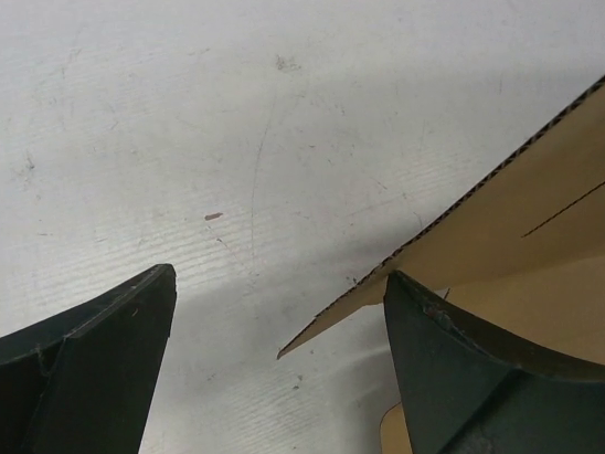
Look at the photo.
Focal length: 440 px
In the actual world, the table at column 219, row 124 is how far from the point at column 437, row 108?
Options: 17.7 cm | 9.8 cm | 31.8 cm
17.7 cm
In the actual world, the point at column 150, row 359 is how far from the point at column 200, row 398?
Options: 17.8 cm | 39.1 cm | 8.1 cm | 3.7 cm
17.8 cm
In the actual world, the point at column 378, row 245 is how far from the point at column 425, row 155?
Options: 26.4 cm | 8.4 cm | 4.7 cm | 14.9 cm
8.4 cm
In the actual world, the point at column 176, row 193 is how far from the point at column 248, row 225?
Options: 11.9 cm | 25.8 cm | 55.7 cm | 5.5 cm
5.5 cm
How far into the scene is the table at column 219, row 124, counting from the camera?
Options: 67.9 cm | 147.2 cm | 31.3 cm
31.3 cm
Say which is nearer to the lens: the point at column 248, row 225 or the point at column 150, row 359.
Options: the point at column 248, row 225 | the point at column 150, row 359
the point at column 150, row 359
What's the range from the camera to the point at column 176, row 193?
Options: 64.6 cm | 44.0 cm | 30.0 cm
30.0 cm
